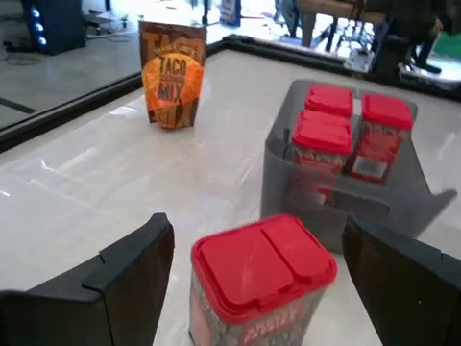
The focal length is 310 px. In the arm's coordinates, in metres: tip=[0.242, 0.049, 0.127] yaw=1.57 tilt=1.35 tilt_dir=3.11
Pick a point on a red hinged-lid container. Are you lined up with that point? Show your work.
Red hinged-lid container: at (265, 279)
Spot straight below the gripper: (241, 309)
Error right in the image ≈ 0.011 m
Error up in the image ≈ 0.014 m
Image right, in the arm's axes = (cos(yaw), sin(yaw)) = (cos(1.57), sin(1.57)) = (0.001, 1.000)
Image up, in the arm's axes = (-sin(yaw), cos(yaw)) = (-1.000, 0.001)
Move = error right × image right + error up × image up = 0.011 × (0.001, 1.000) + 0.014 × (-1.000, 0.001) = (-0.014, 0.011) m
Goal = tip + move = (0.242, 0.049) + (-0.014, 0.011) = (0.228, 0.060) m
Distance to move = √((-0.014)² + 0.011²) = 0.018 m
Lined up (within 0.02 m)? 0.018 < 0.02, so yes
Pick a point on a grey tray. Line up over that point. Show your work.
Grey tray: at (340, 196)
Spot straight below the gripper: (241, 309)
Error right in the image ≈ 0.083 m
Error up in the image ≈ 0.112 m
Image right, in the arm's axes = (cos(yaw), sin(yaw)) = (cos(1.57), sin(1.57)) = (0.001, 1.000)
Image up, in the arm's axes = (-sin(yaw), cos(yaw)) = (-1.000, 0.001)
Move = error right × image right + error up × image up = 0.083 × (0.001, 1.000) + 0.112 × (-1.000, 0.001) = (-0.112, 0.083) m
Goal = tip + move = (0.242, 0.049) + (-0.112, 0.083) = (0.130, 0.132) m
Distance to move = √((-0.112)² + 0.083²) = 0.139 m
Already lined up (within 0.02 m)? 0.139 ≥ 0.02, so no
